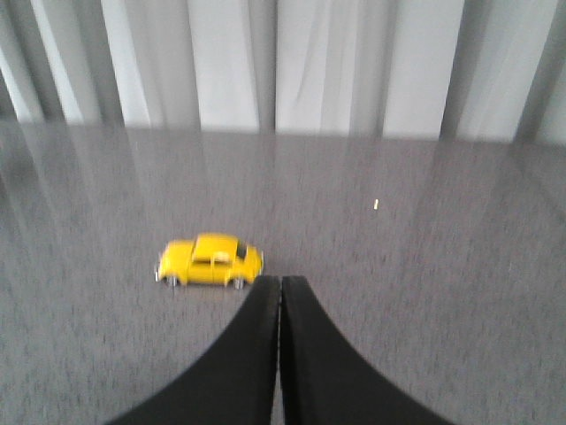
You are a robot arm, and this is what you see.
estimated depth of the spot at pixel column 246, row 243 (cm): 50.7
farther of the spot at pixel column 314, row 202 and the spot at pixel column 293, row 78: spot at pixel column 293, row 78
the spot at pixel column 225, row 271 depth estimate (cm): 44.3
